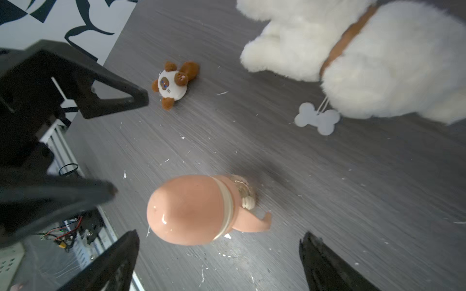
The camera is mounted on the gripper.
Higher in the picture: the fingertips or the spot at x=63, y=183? The spot at x=63, y=183
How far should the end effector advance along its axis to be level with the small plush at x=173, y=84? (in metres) Approximately 0.285 metres
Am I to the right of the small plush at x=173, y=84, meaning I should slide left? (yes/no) Yes
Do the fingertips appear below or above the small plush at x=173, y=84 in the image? Below
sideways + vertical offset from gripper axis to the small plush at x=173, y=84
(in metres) Left 0.105 metres, then up 0.045 metres
